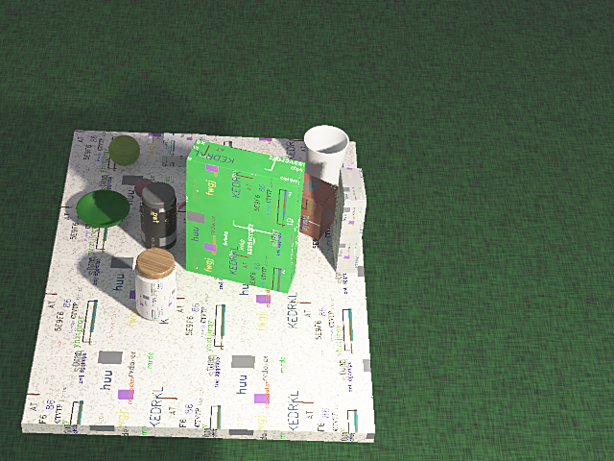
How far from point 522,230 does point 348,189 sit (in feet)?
5.21

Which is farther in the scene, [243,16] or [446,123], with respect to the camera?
[243,16]

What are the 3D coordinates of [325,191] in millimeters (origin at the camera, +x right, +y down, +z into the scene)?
(36, -75, 2434)

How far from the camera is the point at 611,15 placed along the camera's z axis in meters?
4.64

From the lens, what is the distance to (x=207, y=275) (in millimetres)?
2380

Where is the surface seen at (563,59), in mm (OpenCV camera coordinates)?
(899, -600, 4427)

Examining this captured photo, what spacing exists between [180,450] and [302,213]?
0.94 meters

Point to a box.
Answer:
[348,220]

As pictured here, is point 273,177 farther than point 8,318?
No

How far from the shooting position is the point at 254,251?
2.31 m

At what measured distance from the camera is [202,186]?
7.312 ft

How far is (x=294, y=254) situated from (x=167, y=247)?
256mm

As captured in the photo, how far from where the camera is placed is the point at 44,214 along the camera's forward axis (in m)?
3.69

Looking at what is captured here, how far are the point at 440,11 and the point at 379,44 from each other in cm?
32.8

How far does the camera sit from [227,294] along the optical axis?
7.712ft

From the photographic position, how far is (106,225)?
95.48 inches

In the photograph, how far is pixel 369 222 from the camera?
3.76 meters

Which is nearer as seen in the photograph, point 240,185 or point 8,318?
point 240,185
